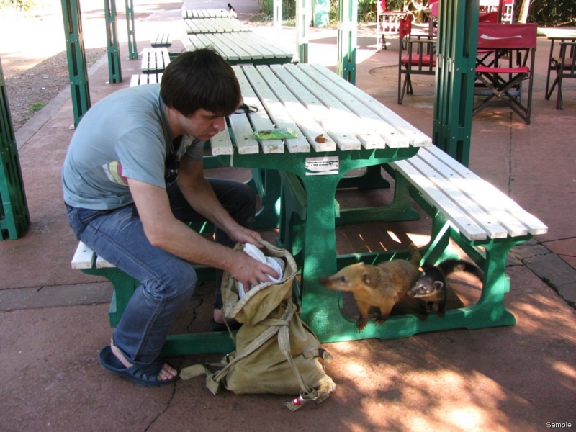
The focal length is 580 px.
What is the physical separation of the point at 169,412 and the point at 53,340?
90 centimetres

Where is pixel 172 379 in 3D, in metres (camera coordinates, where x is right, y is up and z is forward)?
(-0.54, -0.76, 2.70)

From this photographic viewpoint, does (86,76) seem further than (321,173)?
Yes

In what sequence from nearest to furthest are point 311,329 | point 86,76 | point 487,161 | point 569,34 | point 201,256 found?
point 201,256 < point 311,329 < point 487,161 < point 86,76 < point 569,34

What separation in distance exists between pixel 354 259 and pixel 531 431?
1.42m

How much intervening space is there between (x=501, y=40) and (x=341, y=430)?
6184 millimetres

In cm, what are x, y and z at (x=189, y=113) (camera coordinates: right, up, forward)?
(-39, 41, 231)

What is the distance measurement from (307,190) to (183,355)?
3.35ft

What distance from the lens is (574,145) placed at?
6.13m

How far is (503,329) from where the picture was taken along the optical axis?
10.1 feet

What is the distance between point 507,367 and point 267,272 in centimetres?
125

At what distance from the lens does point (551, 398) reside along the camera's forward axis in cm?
255

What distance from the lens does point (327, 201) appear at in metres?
2.79

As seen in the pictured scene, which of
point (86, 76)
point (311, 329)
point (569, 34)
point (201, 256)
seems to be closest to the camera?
point (201, 256)

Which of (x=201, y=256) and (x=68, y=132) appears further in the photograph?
(x=68, y=132)

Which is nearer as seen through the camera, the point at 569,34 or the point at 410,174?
the point at 410,174

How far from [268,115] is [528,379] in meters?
1.77

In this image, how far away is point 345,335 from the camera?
3.00m

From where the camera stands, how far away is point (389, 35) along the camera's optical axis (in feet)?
52.9

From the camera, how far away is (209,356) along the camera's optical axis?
2900 mm

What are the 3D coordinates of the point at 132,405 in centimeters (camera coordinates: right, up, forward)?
(-69, -83, 257)

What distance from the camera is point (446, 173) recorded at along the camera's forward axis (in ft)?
11.2

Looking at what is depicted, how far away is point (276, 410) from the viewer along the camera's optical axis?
2.53 m
